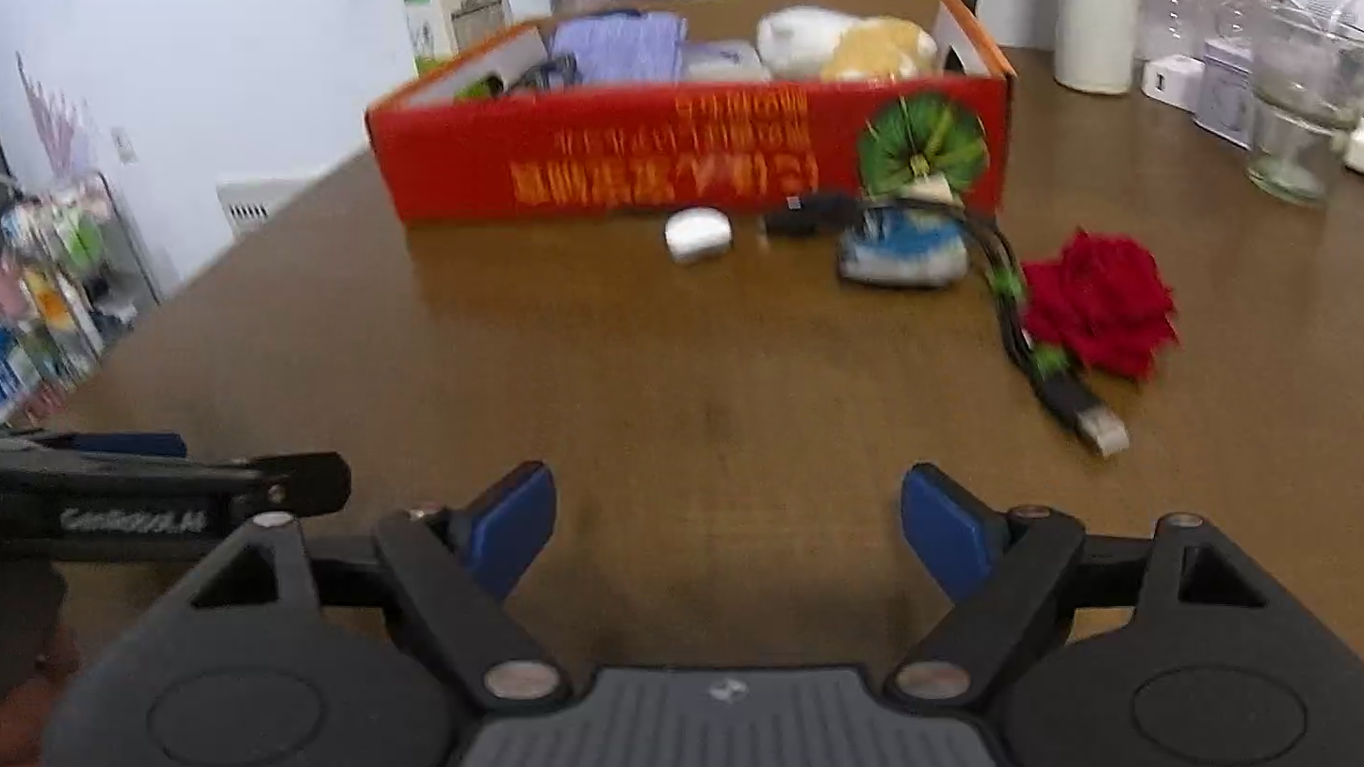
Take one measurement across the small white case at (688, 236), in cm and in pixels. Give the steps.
Actual size ≈ 2.9 cm
Endpoints: (665, 243), (730, 224)
Apparent size = sqrt((730 - 665)^2 + (243 - 224)^2) = 68 px
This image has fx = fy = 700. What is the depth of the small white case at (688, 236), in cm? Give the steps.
Distance from the camera = focal length * actual size / apparent size = 700 * 2.9 / 68 = 29.9 cm
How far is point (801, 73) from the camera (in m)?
0.431
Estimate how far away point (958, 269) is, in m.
0.252
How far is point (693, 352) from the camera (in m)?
0.250
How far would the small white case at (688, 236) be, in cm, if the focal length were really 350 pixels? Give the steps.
Distance from the camera = focal length * actual size / apparent size = 350 * 2.9 / 68 = 14.9 cm
